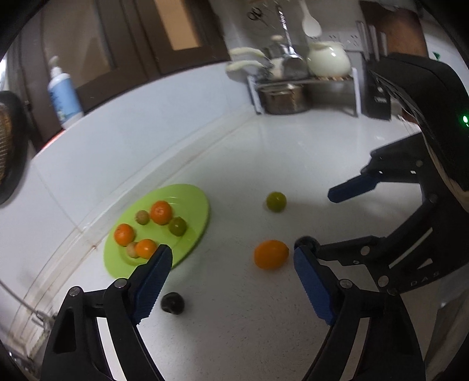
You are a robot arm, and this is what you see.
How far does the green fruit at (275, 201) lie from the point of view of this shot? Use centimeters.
Close to 24.1 centimeters.
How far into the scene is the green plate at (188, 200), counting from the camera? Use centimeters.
It's 31.5 centimeters away.
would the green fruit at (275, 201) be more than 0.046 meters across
nope
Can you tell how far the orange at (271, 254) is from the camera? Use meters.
Somewhere near 0.173 meters.
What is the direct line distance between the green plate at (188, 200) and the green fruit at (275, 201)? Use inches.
roughly 6.2 inches
